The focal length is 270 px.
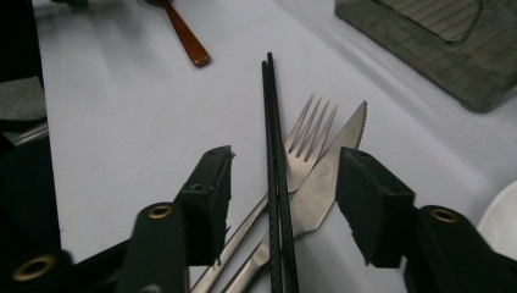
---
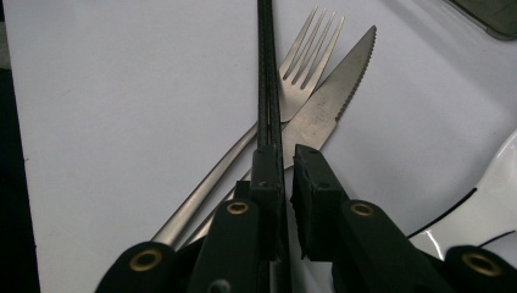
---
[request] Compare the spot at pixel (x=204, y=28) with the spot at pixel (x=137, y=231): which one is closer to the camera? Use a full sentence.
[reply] For the spot at pixel (x=204, y=28) versus the spot at pixel (x=137, y=231), closer to the camera is the spot at pixel (x=137, y=231).
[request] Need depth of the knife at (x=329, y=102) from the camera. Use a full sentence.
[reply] The photo places the knife at (x=329, y=102) at a depth of 13.8 cm.
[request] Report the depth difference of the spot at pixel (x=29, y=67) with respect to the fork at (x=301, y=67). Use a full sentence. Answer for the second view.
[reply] Measured from the camera, the spot at pixel (x=29, y=67) sits behind the fork at (x=301, y=67) by 3.5 cm.
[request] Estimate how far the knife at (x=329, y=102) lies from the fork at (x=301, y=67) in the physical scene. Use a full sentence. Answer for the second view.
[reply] As the crow flies, the fork at (x=301, y=67) to the knife at (x=329, y=102) is 2.5 cm.
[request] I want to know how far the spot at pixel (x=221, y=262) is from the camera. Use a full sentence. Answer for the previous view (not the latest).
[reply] Looking through the camera, the spot at pixel (x=221, y=262) is about 14.0 cm away.
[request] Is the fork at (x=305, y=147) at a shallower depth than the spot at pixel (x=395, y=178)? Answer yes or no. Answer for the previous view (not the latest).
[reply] No.
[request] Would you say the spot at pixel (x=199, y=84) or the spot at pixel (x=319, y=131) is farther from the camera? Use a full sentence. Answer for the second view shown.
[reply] Between the spot at pixel (x=199, y=84) and the spot at pixel (x=319, y=131), the one lying at greater depth is the spot at pixel (x=199, y=84).
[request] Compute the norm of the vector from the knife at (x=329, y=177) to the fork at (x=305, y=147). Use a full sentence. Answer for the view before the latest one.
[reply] Going straight from the knife at (x=329, y=177) to the fork at (x=305, y=147) covers 2.4 cm.
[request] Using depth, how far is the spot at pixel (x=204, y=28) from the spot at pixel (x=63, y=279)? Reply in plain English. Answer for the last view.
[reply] Straight-line distance, the spot at pixel (x=204, y=28) to the spot at pixel (x=63, y=279): 15.7 cm.
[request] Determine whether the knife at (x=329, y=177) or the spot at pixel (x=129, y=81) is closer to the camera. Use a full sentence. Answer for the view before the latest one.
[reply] Out of the knife at (x=329, y=177) and the spot at pixel (x=129, y=81), closest to the camera is the knife at (x=329, y=177).
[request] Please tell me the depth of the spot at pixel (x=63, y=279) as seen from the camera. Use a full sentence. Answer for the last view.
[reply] The spot at pixel (x=63, y=279) lies at roughly 11.8 cm from the camera.
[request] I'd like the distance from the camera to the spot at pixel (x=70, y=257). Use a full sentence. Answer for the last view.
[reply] The spot at pixel (x=70, y=257) sits 12.2 cm from the camera.
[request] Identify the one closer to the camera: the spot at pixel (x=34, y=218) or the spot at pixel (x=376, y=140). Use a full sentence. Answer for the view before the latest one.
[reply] Checking the spot at pixel (x=34, y=218) against the spot at pixel (x=376, y=140), the one with less depth is the spot at pixel (x=376, y=140).
